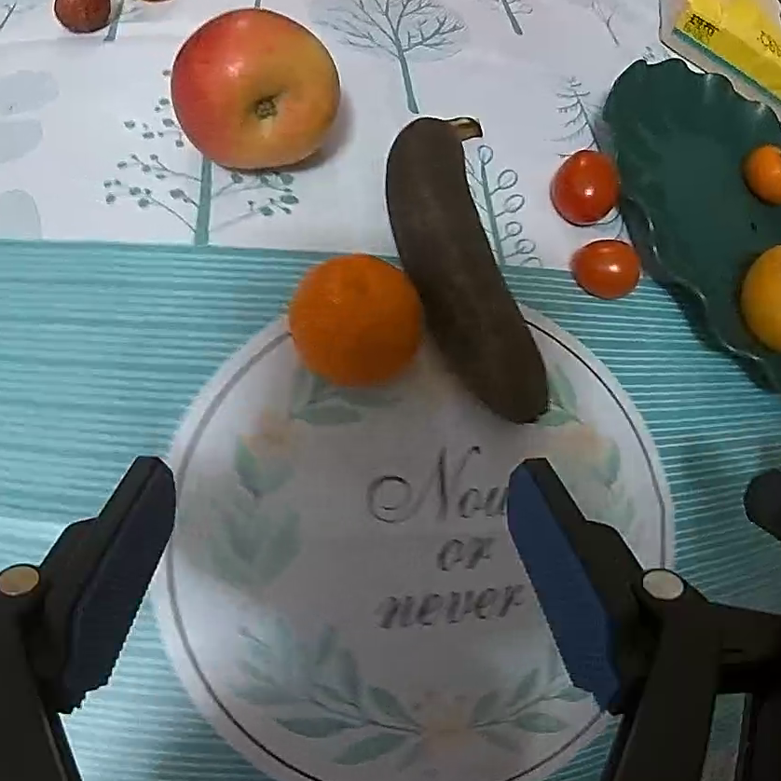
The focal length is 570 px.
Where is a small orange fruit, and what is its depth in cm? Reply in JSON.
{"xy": [355, 313], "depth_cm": 18.3}
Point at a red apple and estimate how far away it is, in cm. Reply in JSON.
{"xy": [252, 77], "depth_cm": 20.1}
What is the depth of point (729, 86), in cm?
31.7
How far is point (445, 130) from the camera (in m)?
0.244
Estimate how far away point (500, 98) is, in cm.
29.6
